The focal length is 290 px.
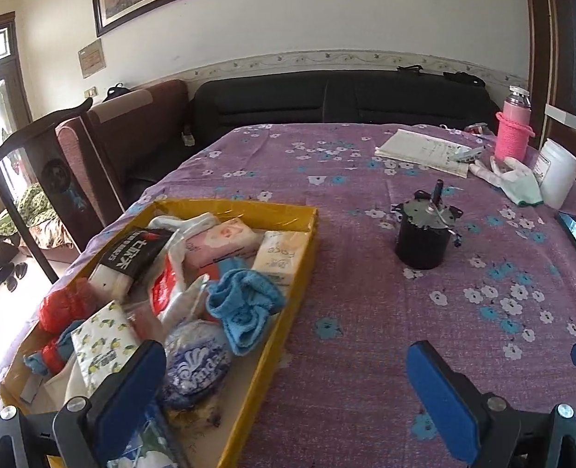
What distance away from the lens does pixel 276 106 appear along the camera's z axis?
1.528 meters

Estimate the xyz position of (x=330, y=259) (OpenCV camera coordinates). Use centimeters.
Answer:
(4.5, 2.7, 30.2)

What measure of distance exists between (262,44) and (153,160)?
39.16 inches

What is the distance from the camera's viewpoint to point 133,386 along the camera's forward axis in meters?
0.074

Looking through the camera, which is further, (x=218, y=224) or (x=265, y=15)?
(x=265, y=15)

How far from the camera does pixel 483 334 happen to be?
20.1 centimetres

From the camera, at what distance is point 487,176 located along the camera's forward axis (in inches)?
16.66

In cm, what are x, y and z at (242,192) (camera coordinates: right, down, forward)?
(-6.8, -6.3, 42.1)

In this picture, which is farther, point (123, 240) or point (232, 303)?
point (123, 240)

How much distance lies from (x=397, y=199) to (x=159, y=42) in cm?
210.9

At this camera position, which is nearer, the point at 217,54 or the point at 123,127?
the point at 123,127

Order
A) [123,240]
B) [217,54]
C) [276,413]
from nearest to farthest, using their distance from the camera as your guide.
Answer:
[276,413]
[123,240]
[217,54]

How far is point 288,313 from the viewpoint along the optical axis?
0.689 ft

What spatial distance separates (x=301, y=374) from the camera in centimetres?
19.7

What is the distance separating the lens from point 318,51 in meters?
1.496

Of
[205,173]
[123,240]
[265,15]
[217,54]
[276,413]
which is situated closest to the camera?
[276,413]

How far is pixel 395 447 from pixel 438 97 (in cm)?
165.8

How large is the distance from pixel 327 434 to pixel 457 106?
1688mm

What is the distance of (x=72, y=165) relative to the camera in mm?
1084

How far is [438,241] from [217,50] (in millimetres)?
1925

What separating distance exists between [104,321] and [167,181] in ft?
1.241

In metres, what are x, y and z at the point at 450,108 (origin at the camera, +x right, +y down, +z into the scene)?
(0.896, -0.721, 1.293)

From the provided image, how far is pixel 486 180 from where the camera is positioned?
429 mm
